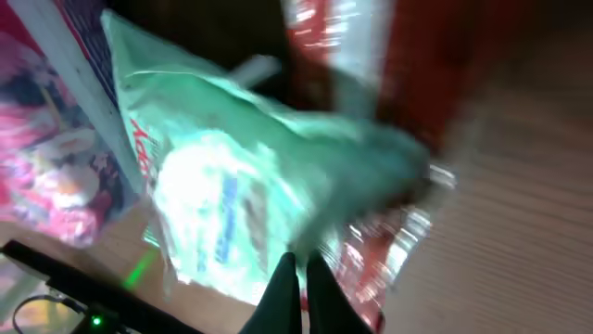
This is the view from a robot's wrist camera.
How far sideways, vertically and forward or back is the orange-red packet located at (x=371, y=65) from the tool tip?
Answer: right by 20 mm / up by 62 mm / forward by 9 mm
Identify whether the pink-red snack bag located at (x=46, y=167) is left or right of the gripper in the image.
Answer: left
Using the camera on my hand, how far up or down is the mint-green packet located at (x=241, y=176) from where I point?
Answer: up by 34 mm
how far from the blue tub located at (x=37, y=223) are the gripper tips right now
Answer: blue tub not found
